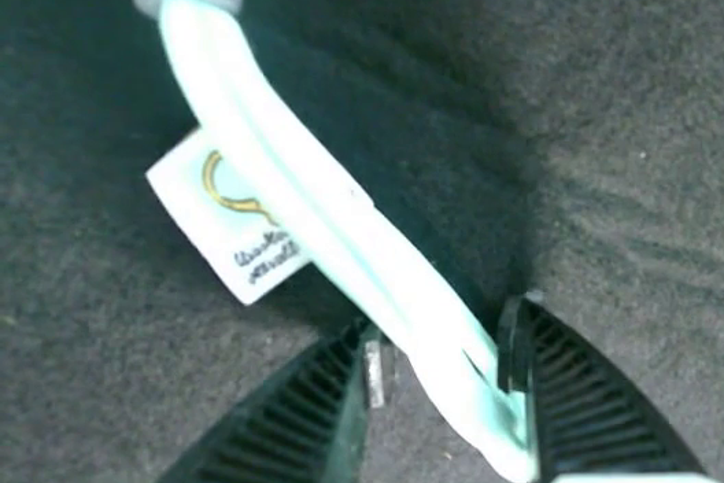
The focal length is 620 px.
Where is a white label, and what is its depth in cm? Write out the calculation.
Pixel: (242, 220)
Edge pixels: (169, 151), (277, 284)
Span in pixels = √((277 − 169)² + (284 − 151)²) = 171 px
True span ≈ 3.2 cm
Depth = focal length × true span / span in pixels = 620 × 3.2 / 171 = 11.6 cm
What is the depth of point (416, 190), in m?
0.132
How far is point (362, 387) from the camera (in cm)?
11.6
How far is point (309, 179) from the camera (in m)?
0.111
